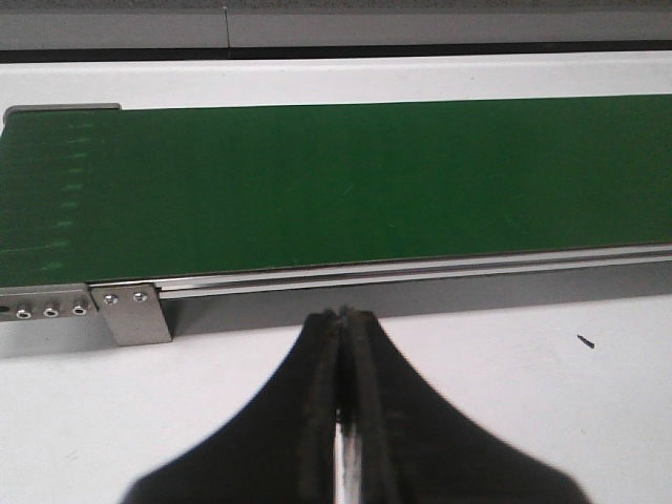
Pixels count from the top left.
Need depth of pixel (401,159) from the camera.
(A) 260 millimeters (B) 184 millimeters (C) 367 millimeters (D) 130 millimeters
(C) 367 millimeters
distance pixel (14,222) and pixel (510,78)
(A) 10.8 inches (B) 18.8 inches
(B) 18.8 inches
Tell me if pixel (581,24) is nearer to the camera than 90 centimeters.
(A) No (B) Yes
(B) Yes
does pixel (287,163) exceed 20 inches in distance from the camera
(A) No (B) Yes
(A) No
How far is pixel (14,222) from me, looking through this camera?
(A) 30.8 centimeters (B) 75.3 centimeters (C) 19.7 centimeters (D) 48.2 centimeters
(A) 30.8 centimeters
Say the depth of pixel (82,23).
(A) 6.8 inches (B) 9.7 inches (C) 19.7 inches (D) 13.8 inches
(C) 19.7 inches
